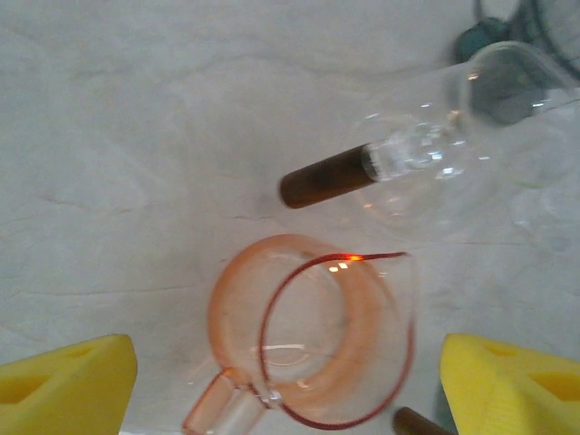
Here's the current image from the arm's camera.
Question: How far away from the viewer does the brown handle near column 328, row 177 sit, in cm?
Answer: 18.4 centimetres

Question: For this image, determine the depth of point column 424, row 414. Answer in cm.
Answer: 25.5 centimetres

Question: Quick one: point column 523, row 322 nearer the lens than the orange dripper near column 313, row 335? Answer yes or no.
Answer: no

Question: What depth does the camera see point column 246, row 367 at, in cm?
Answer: 22.4 centimetres

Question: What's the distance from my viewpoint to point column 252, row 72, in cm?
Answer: 25.3 centimetres

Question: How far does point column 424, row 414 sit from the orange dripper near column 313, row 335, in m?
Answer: 0.105 metres

